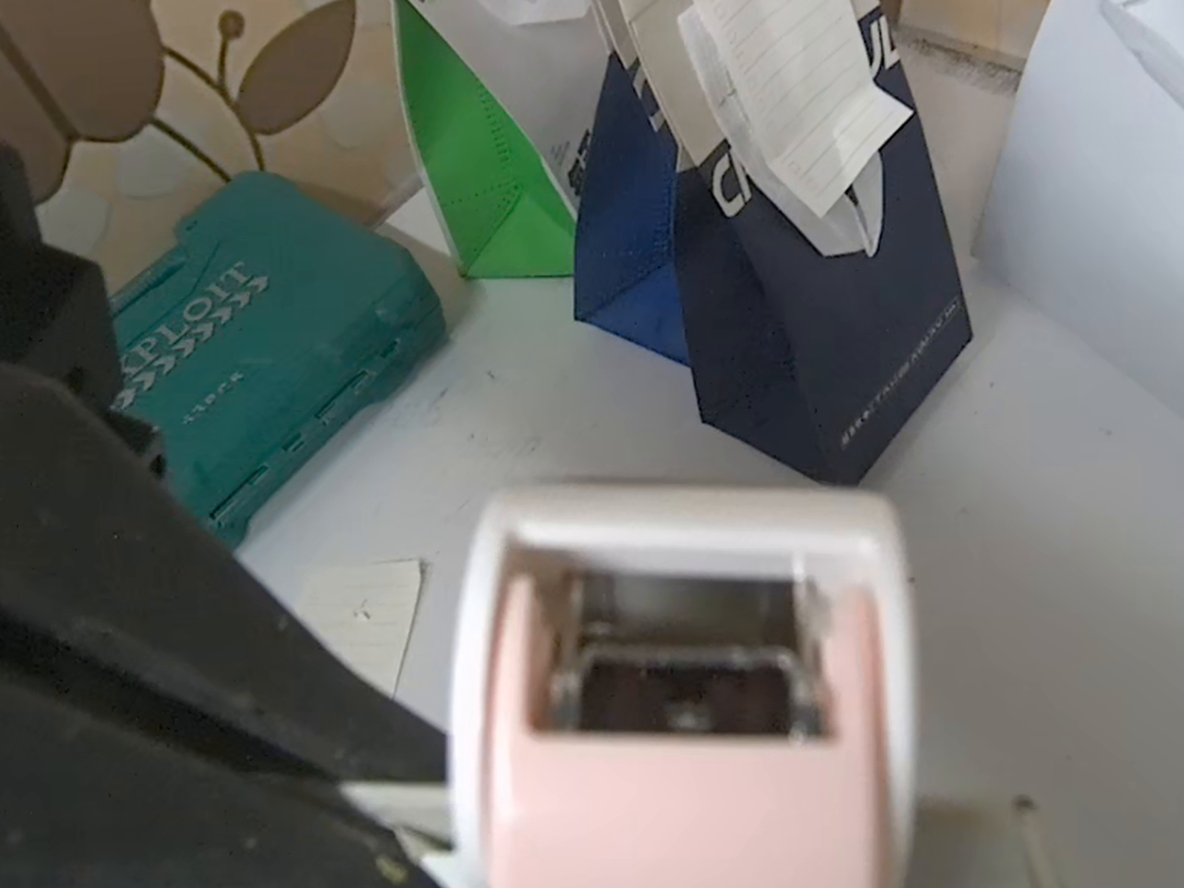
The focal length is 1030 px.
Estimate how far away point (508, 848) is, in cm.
6.0
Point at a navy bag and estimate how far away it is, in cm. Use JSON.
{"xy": [816, 345], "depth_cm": 47.2}
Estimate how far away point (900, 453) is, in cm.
53.4
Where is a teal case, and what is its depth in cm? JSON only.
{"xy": [286, 313], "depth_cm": 60.5}
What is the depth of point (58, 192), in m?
0.612
